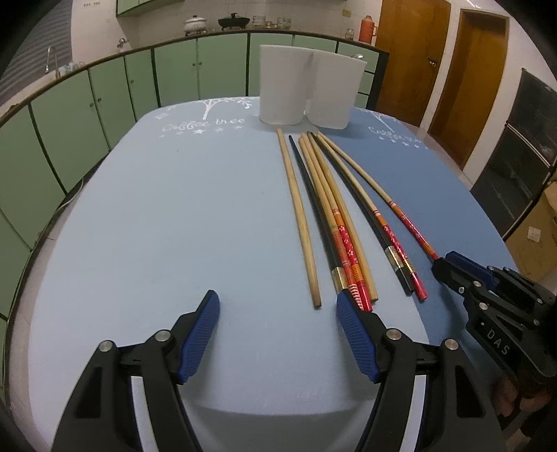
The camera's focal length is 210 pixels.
Depth estimate for the spot at pixel (314, 397), please. [centimeters] Digits only.
Answer:
9.0
Let me know the depth of the spot at pixel (129, 256). [centimeters] Digits only.
Answer:
13.4
Depth estimate for the spot at pixel (224, 251), please. [centimeters] Digits only.
Answer:
14.4
How much more depth does the spot at pixel (114, 198) have than the spot at pixel (203, 382) in centimeters? Digits only.
Answer:
8.1
What's the distance to the spot at pixel (115, 215) from the camera position in centimeters? Digits only.
Answer:
15.7
depth of the spot at pixel (330, 245)
[centimeters] Digits only.
Answer:
15.0
